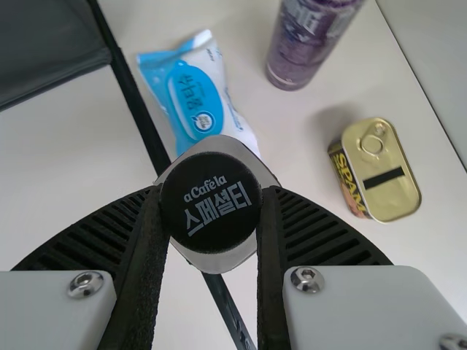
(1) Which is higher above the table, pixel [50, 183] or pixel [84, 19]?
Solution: Pixel [84, 19]
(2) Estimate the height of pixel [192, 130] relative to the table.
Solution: 2.2 inches
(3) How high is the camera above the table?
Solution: 12.6 inches
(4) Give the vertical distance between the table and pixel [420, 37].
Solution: 0.7 inches
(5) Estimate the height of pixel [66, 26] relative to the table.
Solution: 2.5 inches
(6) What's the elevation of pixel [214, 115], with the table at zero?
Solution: 2.2 inches
